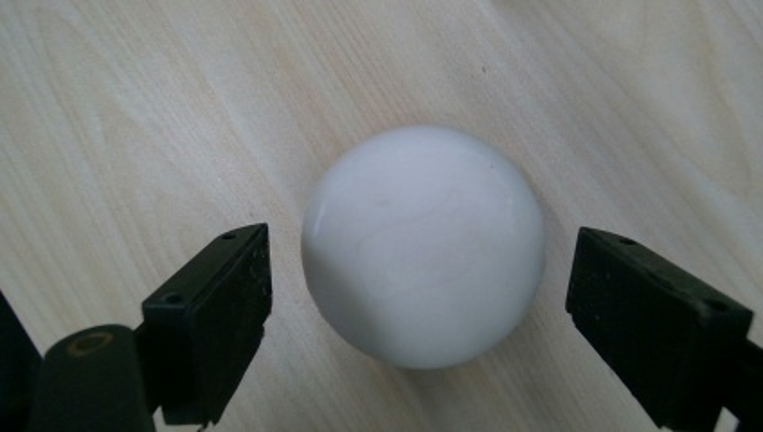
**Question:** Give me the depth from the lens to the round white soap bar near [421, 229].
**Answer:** It's 9.6 centimetres away.

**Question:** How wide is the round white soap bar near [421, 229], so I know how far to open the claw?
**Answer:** Around 6.1 centimetres, I'd say.

